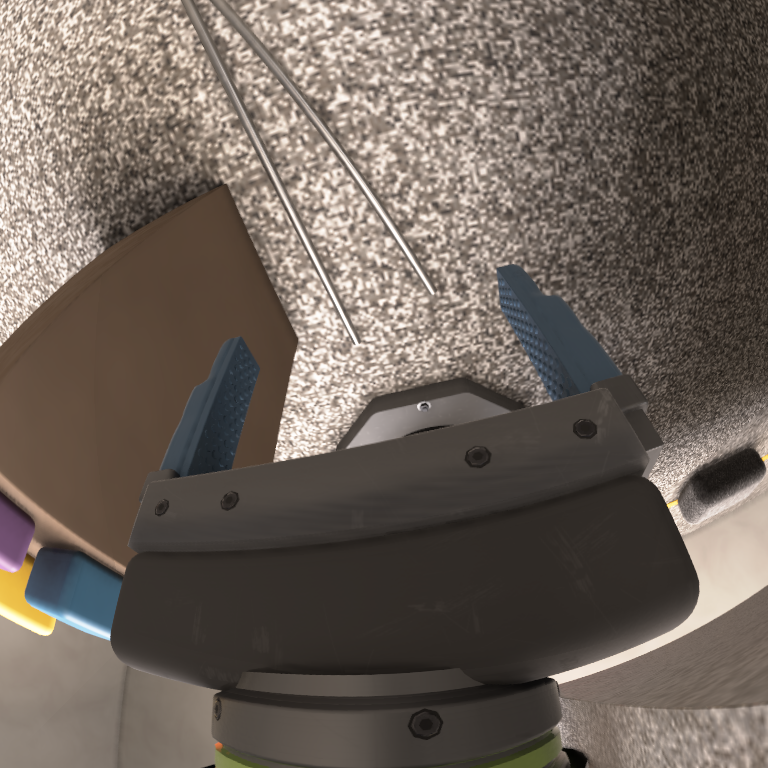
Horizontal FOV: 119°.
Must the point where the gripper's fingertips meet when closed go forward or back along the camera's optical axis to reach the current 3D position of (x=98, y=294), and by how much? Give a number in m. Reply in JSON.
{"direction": "forward", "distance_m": 0.057}

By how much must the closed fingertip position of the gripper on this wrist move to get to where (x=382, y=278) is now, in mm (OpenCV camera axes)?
(4, -142, 423)

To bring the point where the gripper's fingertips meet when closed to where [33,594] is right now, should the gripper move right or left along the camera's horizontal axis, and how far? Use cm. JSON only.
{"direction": "left", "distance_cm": 23.0}

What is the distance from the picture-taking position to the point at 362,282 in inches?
22.77

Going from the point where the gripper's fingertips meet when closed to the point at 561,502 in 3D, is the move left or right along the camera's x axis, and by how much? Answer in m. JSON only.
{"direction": "right", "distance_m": 0.035}

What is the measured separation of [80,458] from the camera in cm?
17.2

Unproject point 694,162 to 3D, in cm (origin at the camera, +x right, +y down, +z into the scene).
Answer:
(55.8, -39.8, 40.8)

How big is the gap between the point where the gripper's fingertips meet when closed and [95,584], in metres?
0.240

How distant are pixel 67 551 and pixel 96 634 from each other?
0.062m

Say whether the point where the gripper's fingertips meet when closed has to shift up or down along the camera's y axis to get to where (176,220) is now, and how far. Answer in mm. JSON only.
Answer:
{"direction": "up", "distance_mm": 146}

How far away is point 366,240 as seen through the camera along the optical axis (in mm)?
531

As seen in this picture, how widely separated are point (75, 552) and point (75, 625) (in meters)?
0.054

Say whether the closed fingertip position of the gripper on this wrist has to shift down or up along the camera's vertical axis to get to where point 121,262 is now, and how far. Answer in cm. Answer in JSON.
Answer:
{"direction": "up", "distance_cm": 7.2}

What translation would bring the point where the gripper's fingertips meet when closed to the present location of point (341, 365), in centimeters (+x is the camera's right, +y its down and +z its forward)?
(-7.3, -0.8, 53.8)

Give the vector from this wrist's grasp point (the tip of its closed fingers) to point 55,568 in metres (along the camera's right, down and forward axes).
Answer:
(-0.210, 0.148, 0.000)

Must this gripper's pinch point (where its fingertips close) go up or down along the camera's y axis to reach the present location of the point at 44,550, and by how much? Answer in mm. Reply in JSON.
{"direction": "down", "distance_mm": 147}

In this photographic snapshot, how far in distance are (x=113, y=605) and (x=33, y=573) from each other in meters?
0.070

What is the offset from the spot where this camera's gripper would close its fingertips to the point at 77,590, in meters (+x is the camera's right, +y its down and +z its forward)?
(-0.183, 0.155, -0.006)

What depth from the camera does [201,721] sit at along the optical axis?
1605mm

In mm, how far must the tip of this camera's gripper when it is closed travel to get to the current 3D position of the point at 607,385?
99
